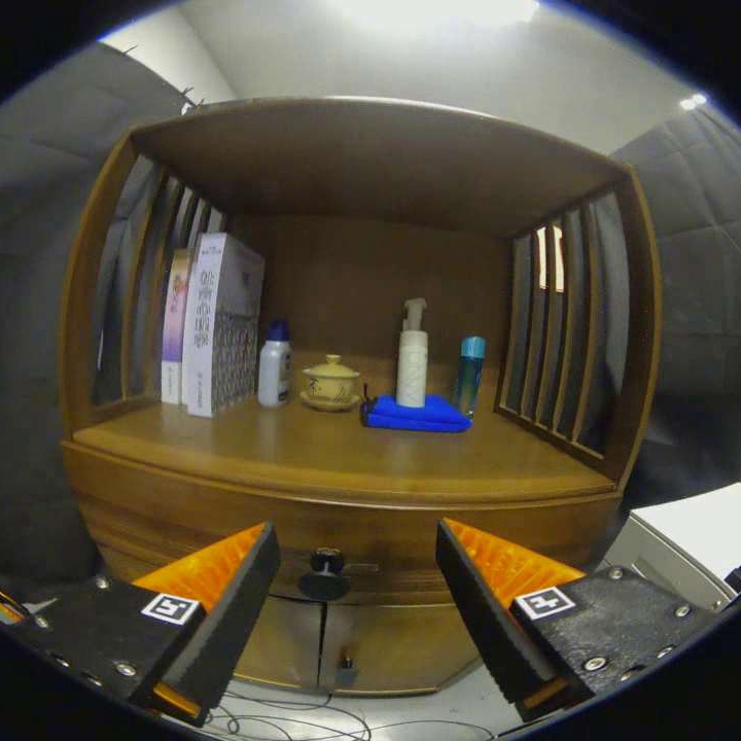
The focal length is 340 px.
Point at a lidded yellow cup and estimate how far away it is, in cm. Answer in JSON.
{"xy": [329, 383], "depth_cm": 45.0}
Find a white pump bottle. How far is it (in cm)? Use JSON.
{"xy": [413, 354], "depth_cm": 48.1}
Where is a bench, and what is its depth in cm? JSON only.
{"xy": [343, 454], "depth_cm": 31.3}
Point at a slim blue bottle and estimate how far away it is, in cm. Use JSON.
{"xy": [470, 374], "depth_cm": 47.1}
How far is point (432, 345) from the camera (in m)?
0.564
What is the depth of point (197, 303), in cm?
34.9
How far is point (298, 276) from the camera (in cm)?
54.8
